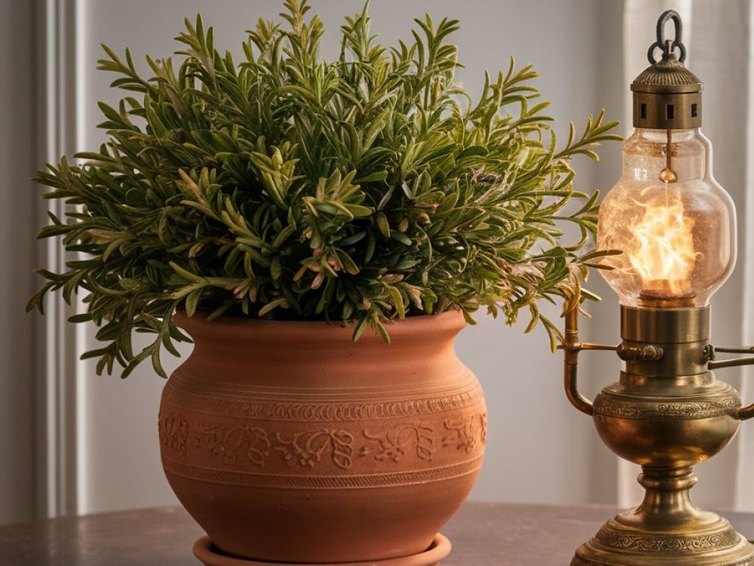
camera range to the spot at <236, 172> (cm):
112.7
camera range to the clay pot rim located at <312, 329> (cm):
112.1
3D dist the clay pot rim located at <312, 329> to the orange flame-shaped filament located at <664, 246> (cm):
25.2
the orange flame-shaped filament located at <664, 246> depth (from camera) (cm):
122.3
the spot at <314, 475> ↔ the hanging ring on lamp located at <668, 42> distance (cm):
37.2
